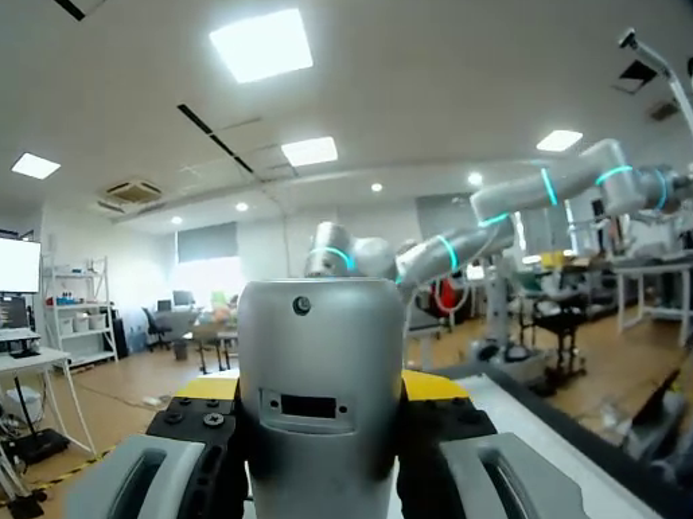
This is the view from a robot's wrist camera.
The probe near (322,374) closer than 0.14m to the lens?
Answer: Yep
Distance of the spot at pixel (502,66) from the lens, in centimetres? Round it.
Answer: About 181cm
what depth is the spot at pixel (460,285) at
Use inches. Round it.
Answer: About 172in
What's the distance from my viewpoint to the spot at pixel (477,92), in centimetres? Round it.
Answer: About 224cm
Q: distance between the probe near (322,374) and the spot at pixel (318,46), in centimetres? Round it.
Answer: About 216cm
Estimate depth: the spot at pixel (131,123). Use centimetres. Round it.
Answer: About 181cm
